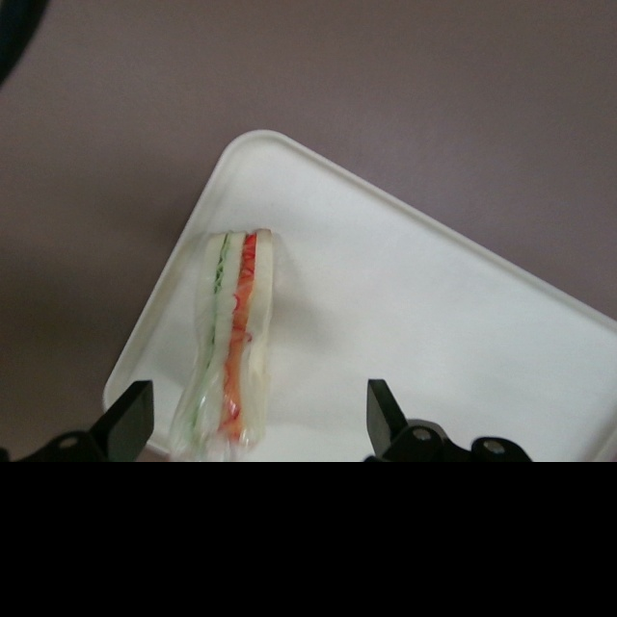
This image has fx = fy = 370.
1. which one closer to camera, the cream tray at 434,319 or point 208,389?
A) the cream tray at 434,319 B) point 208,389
B
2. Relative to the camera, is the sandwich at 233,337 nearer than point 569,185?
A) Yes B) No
A
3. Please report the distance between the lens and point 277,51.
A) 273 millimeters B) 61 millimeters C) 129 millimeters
A
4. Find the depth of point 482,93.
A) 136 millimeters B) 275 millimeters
B
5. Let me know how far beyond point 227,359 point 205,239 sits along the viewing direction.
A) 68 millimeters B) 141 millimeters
A
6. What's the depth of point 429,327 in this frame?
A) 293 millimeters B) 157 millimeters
A
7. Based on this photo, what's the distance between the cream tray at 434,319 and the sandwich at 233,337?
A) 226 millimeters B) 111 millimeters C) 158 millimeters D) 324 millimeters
C
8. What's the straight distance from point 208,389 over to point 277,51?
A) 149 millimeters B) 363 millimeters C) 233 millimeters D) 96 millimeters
C
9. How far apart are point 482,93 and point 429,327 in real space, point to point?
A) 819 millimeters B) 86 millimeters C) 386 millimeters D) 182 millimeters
D
